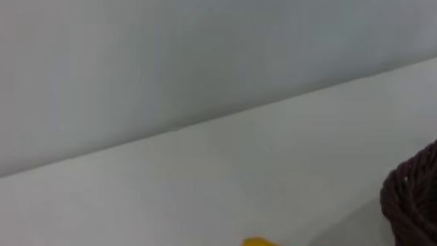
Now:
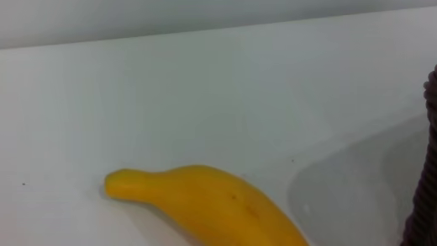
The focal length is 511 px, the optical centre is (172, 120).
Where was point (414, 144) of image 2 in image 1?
hidden
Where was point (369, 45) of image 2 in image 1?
[369, 110]
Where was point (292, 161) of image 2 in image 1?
[305, 233]
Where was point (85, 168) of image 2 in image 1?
out of view
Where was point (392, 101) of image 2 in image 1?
[391, 165]
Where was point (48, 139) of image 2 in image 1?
[110, 237]
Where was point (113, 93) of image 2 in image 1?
[156, 189]
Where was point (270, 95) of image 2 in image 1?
[284, 173]
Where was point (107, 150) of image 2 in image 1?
[156, 241]
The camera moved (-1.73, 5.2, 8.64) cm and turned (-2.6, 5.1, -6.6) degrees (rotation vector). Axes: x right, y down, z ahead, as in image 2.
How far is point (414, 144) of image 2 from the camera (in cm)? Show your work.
Match in image 1: hidden, so can't triangulate
Depth by eye ≈ 34.9 cm
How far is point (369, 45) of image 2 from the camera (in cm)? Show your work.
Match in image 1: (369, 110)
Lens distortion: small
Corrected for the turn = (369, 110) rotated by (2.6, -5.1, 6.6) degrees = (320, 107)
Disparity in y = 107 - 45 = 62 px
Pixels from centre = 107 - 120 = -13 px
Depth = (focal length * move down - pixels from centre * move ahead) / disparity = (511 * 5.2 - (-13) * 8.64) / 62 = (2657.2 - (-112.32)) / 62 = 2769.52 / 62 = 44.7 cm
